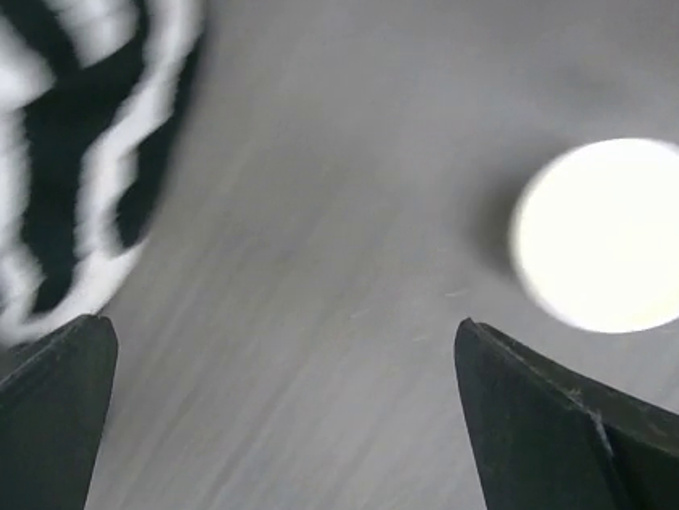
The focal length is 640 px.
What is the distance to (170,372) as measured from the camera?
0.41m

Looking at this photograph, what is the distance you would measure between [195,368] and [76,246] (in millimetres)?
109

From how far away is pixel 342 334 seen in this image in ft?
1.32

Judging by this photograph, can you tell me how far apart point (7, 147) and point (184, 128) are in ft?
0.37

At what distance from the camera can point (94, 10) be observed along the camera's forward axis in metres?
0.30

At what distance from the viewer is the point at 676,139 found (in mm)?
379

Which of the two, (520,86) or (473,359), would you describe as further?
(520,86)

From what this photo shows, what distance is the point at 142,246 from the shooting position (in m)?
0.41

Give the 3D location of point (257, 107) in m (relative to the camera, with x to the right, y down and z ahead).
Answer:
(-0.052, -0.092, 0.394)

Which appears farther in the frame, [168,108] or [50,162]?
[168,108]

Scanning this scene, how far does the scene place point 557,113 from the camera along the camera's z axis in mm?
382

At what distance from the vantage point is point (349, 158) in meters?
0.39

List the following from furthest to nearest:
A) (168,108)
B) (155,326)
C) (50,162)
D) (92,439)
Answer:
(155,326) > (168,108) > (50,162) > (92,439)

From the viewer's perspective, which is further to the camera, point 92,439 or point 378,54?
point 378,54

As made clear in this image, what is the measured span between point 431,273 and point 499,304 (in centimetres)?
4.5

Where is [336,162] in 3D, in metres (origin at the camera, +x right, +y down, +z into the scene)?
(-0.003, -0.057, 0.393)

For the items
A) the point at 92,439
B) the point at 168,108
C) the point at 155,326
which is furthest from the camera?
the point at 155,326

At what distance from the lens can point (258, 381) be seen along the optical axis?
40.7cm

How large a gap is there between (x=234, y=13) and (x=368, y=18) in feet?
0.27

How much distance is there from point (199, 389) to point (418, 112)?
0.738 ft

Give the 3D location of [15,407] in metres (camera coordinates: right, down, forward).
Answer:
(-0.049, 0.023, 0.092)

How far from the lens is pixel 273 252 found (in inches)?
15.76

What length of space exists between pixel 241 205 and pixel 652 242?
231 mm
